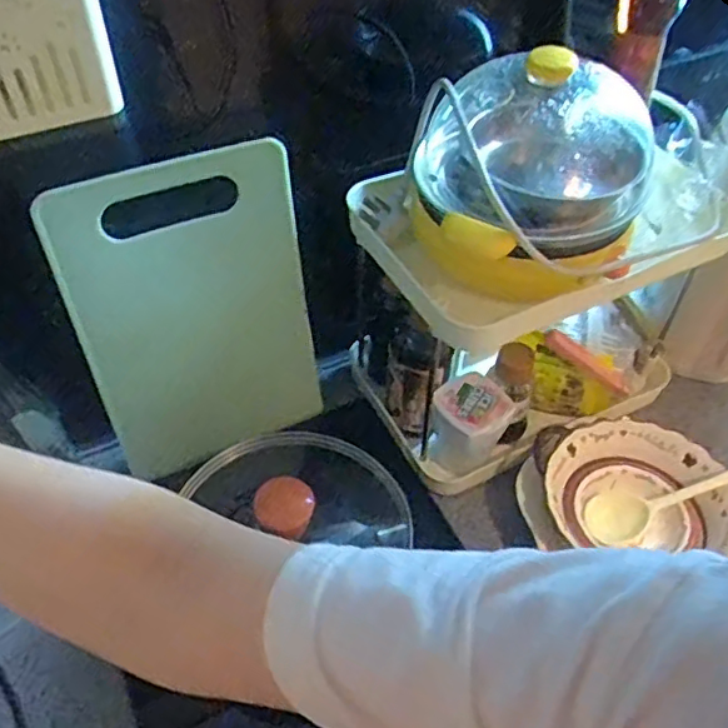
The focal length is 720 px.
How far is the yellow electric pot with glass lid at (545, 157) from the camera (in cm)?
54.4
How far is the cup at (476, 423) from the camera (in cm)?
66.8
